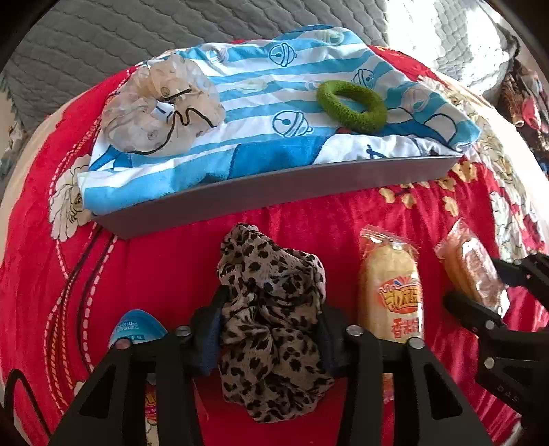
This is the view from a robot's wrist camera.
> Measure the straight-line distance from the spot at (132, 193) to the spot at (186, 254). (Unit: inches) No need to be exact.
2
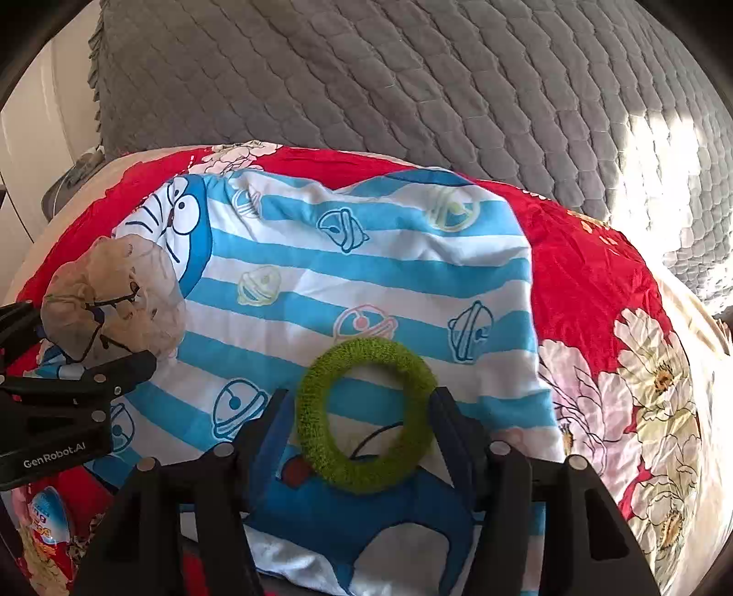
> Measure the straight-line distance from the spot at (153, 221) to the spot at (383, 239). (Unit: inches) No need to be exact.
7
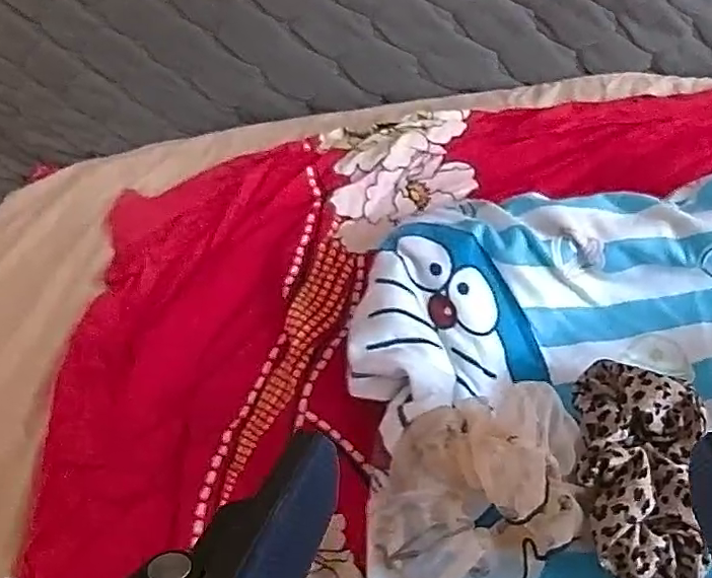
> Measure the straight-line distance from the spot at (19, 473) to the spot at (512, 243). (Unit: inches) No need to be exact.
14
